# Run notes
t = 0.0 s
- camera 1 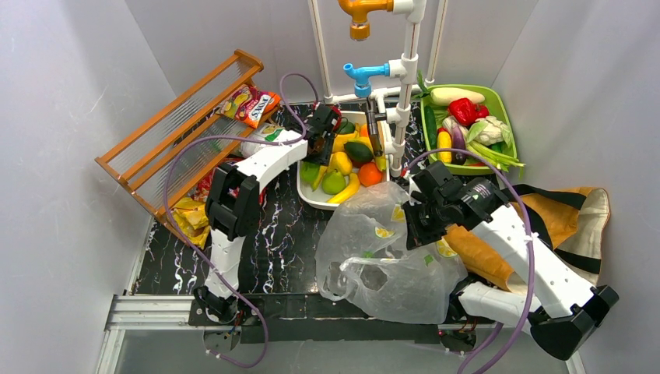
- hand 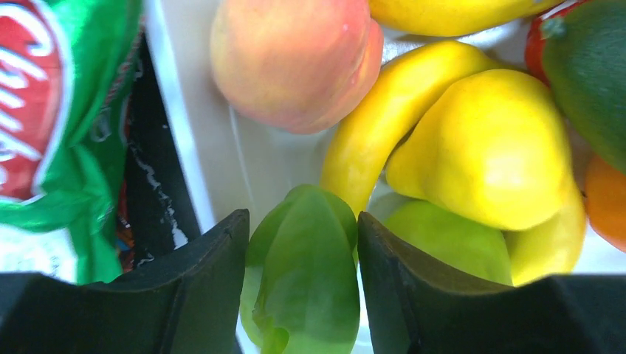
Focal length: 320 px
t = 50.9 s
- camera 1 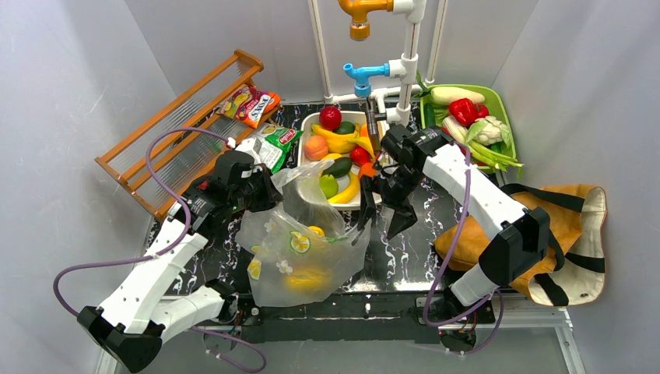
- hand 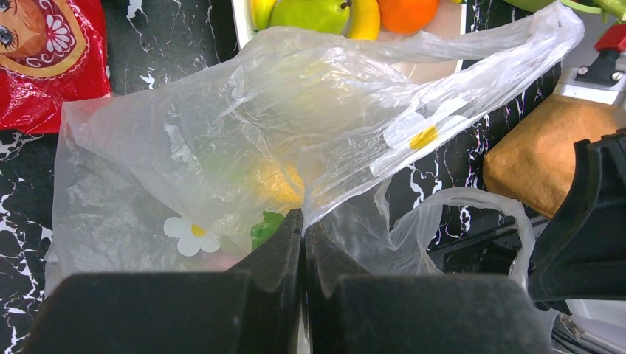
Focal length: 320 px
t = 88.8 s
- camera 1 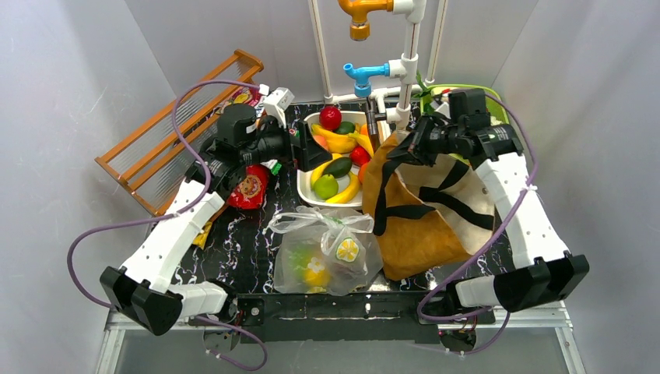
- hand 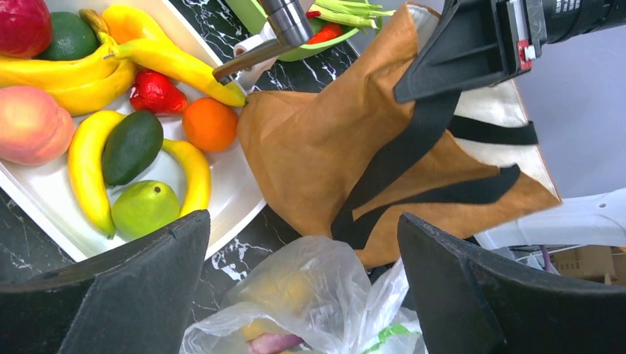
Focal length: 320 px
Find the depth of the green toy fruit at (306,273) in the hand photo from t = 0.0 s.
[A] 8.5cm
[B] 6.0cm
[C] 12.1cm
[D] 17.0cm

[C]

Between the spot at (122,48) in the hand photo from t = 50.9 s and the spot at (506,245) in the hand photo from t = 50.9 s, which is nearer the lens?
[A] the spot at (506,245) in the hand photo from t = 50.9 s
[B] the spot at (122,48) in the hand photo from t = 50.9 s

[B]

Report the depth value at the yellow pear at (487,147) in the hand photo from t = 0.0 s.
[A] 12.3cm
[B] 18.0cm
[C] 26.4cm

[A]

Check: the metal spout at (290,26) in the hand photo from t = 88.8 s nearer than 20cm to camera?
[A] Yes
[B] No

[B]

